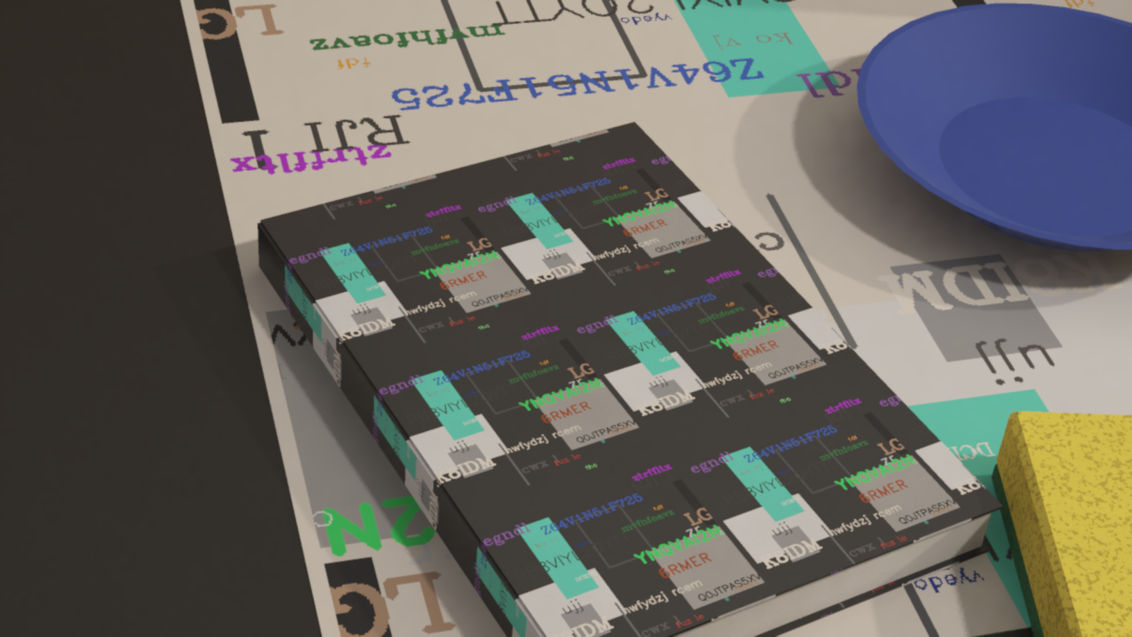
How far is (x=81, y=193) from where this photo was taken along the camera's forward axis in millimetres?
661

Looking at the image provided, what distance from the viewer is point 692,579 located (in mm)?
524

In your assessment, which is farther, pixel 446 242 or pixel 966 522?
pixel 446 242

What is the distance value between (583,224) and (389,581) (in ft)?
0.491

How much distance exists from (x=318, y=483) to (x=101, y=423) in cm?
6.8

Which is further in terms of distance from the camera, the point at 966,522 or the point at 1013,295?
the point at 1013,295

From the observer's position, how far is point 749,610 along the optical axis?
0.524 m

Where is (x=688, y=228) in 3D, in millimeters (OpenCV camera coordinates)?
(39, -29, 639)

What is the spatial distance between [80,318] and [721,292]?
0.647 feet

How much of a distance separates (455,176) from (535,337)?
8.3 cm

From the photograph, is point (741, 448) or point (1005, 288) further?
point (1005, 288)

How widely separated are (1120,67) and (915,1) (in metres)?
0.092

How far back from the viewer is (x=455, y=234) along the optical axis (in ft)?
2.062

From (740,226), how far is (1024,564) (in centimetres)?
16.9

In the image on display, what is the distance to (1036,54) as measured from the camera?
2.444ft

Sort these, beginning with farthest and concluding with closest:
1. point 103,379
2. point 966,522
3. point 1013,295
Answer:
1. point 1013,295
2. point 103,379
3. point 966,522

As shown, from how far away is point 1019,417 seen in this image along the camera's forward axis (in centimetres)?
56.9

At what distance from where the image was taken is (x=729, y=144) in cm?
70.9

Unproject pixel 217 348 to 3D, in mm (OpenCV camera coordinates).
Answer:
(-106, 9, 608)

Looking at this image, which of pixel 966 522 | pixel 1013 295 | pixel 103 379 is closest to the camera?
pixel 966 522

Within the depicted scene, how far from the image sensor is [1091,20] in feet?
2.451

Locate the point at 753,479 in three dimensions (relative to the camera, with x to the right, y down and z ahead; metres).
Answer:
(0.052, 0.045, 0.554)

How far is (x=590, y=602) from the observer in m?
0.515
